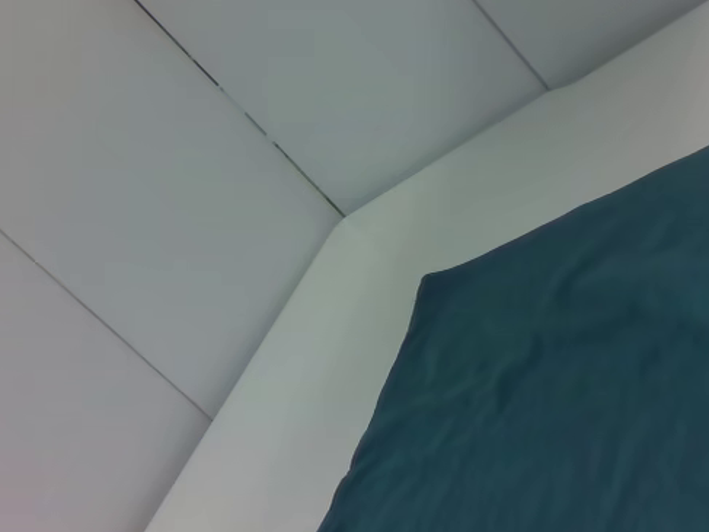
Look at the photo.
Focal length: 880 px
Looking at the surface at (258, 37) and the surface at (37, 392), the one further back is the surface at (258, 37).
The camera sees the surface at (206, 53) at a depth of 1154 millimetres.
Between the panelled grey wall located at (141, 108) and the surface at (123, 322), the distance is 280 millimetres.
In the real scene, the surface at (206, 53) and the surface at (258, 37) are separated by 93 millimetres, point to point.
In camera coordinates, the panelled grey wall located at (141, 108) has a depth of 1113 millimetres.
